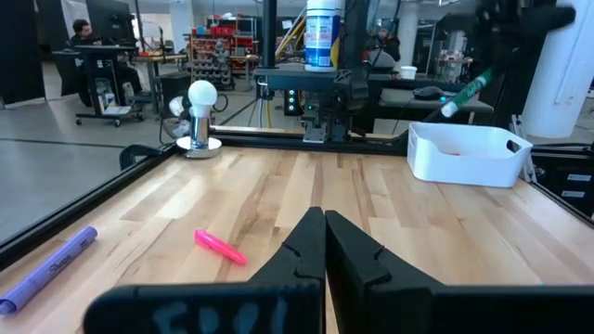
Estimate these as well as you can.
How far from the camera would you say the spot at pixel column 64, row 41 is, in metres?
3.603 m.
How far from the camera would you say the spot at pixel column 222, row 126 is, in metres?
0.796 m.
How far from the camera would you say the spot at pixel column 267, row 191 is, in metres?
0.499 m.
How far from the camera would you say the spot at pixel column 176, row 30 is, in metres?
4.257 m.
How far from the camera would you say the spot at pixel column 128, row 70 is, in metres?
3.774 m.
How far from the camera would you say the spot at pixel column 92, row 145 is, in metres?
2.946 m.
